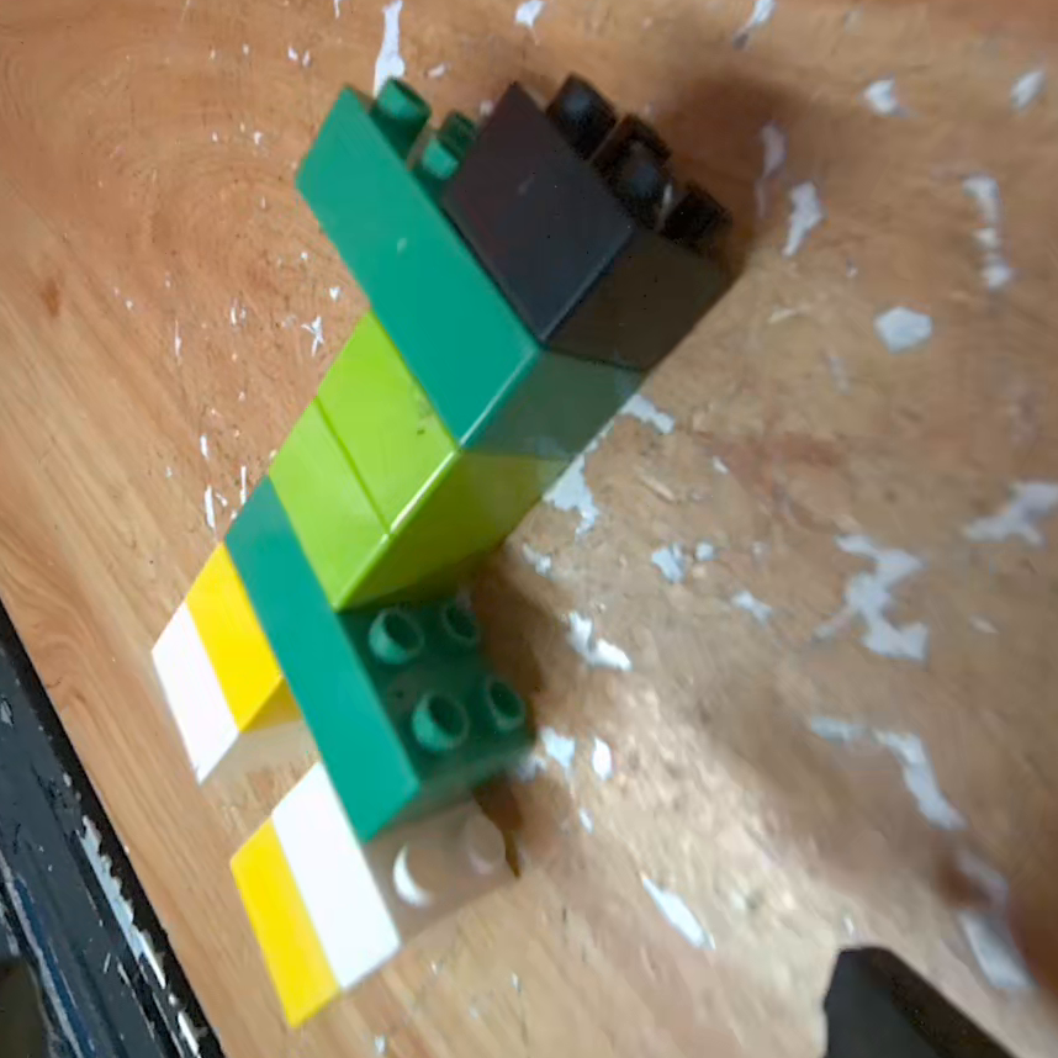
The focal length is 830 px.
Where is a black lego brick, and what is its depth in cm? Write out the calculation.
Pixel: (592, 238)
Opposite edges: (489, 117), (685, 334)
Apparent span = sqrt((685 - 489)^2 + (334 - 117)^2) = 292 px
True span: about 4.2 cm
Depth = focal length * true span / apparent span = 830 * 4.2 / 292 = 11.9 cm
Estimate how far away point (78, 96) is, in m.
0.282
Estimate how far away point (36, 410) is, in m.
0.307
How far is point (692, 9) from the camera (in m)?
0.133
